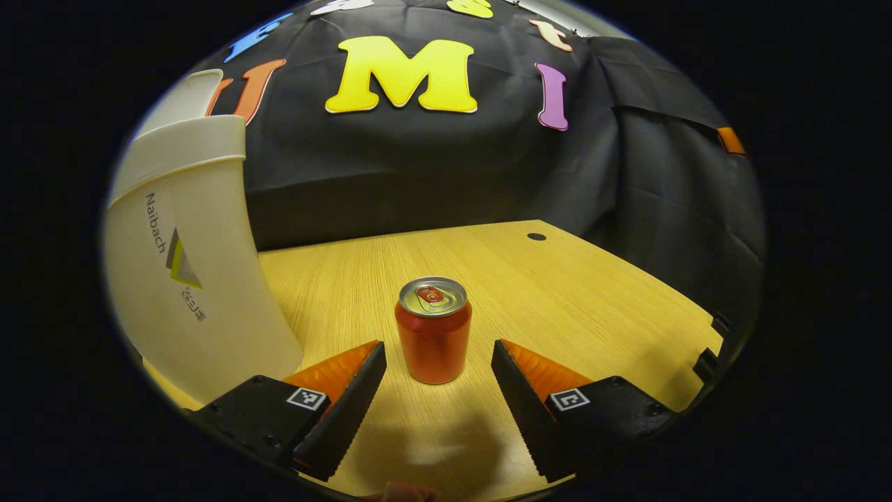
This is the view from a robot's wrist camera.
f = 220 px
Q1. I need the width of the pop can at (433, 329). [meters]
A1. Approximately 0.053 meters.

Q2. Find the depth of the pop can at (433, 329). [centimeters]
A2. Approximately 14.9 centimeters.

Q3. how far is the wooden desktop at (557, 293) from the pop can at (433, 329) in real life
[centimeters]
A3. Approximately 26.5 centimeters.

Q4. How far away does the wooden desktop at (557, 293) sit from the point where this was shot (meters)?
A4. Approximately 0.329 meters.

